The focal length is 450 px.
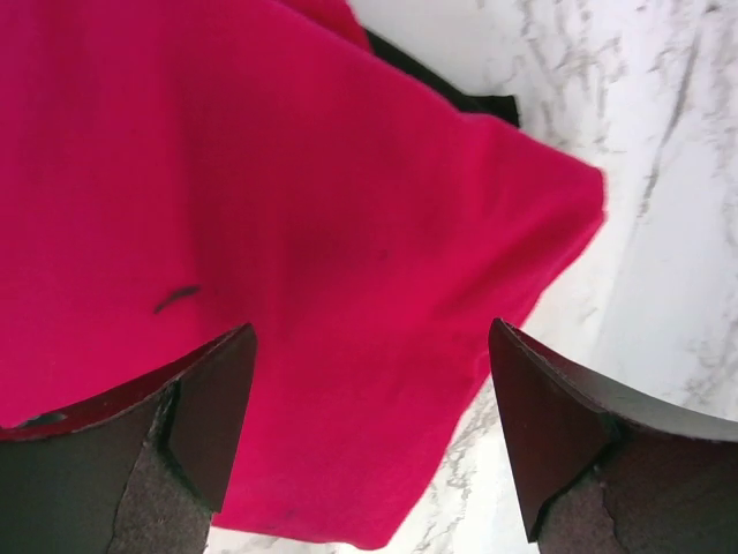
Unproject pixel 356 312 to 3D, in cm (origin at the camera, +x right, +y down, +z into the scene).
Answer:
(-0.8, 1.4, 18.6)

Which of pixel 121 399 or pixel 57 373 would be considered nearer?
pixel 121 399

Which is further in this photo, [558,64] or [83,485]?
[558,64]

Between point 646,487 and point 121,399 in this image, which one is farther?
point 121,399

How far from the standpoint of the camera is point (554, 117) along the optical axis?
0.21 metres

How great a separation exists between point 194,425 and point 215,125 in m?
0.11

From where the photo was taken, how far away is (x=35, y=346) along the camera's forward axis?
0.16 metres

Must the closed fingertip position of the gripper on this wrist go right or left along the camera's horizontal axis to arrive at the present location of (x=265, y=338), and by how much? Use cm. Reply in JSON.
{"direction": "left", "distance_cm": 4.1}

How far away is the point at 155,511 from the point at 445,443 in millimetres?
156

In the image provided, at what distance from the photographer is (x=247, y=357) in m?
0.14

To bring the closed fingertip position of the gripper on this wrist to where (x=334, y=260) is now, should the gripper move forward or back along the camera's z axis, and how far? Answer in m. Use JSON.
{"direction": "forward", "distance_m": 0.028}

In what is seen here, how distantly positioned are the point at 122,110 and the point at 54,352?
0.09 m

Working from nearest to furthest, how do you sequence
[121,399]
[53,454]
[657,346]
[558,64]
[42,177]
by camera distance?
1. [53,454]
2. [121,399]
3. [42,177]
4. [558,64]
5. [657,346]

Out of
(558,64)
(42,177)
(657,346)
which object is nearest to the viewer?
(42,177)

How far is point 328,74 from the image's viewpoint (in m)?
0.16

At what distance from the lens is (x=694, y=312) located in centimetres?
27.2

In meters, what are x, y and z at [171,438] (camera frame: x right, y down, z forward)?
(-0.040, 0.031, 0.087)

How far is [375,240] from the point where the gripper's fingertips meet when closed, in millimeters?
44

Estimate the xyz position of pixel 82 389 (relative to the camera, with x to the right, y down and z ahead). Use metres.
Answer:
(-0.112, 0.042, 0.171)

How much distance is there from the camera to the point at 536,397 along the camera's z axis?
10.6 cm

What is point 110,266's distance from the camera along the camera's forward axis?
0.16 metres

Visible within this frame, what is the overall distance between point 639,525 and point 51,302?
18.3cm

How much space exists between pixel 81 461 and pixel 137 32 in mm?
145

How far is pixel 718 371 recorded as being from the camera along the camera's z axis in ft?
0.97

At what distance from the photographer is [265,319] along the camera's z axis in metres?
0.18

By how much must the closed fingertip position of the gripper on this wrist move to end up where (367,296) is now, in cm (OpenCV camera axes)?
(-0.2, -1.2, 3.5)

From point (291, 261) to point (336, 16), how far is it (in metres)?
0.09
